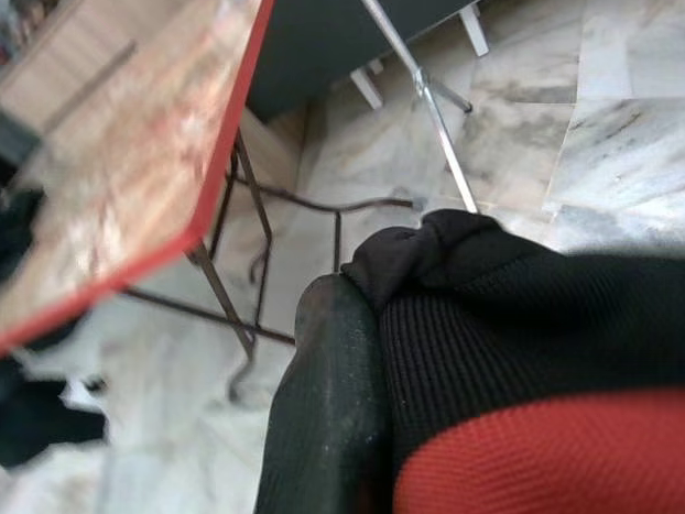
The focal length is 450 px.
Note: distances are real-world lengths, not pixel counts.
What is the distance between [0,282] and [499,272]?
62.0cm

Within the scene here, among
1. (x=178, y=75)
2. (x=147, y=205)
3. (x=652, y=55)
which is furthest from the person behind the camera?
(x=652, y=55)

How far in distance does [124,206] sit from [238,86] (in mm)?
171

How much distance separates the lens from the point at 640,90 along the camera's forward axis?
101.7 centimetres

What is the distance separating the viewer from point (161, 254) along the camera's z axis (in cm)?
33.7

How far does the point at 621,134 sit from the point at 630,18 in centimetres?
41.6

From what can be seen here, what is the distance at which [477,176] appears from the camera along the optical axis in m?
1.171

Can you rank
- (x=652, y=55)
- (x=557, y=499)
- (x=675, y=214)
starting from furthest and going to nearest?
(x=652, y=55) > (x=675, y=214) > (x=557, y=499)

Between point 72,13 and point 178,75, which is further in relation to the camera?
point 72,13

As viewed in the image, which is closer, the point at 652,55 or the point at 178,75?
the point at 178,75

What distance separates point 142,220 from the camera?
376 mm

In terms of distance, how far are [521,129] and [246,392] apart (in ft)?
3.391

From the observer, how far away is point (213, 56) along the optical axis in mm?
558

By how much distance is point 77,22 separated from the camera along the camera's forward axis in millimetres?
1168

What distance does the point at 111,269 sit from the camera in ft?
1.164

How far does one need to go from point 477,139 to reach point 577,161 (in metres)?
0.302

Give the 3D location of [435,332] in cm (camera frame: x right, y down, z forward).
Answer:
(1.4, 1.2, 6.7)

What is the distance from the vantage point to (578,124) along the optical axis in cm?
106.9

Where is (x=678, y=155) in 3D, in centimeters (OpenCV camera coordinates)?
(67.9, -20.4, 88.7)

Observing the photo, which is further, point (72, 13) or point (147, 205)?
point (72, 13)

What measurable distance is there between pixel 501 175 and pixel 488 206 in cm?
9.7

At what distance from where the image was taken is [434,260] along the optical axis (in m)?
0.078

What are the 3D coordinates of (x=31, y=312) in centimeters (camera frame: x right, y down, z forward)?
(-28.7, 5.1, 40.5)
